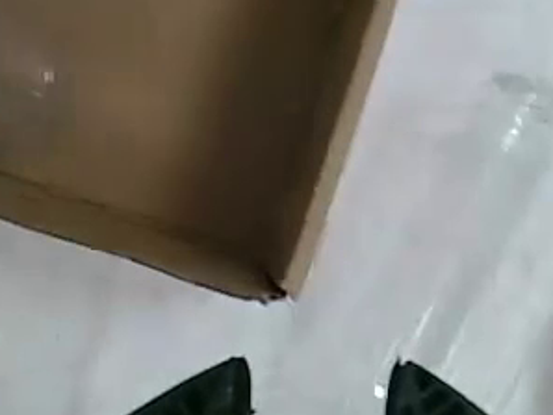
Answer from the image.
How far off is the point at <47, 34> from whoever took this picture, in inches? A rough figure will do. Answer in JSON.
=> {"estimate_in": 8}
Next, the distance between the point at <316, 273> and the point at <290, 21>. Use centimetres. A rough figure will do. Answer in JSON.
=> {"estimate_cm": 7}
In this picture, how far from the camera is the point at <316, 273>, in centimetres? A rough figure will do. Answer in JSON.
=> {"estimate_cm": 22}
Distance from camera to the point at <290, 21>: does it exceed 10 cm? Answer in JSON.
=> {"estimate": true}
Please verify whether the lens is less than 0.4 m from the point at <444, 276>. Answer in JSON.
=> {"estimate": true}
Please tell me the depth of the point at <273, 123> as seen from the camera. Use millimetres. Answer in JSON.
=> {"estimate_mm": 221}
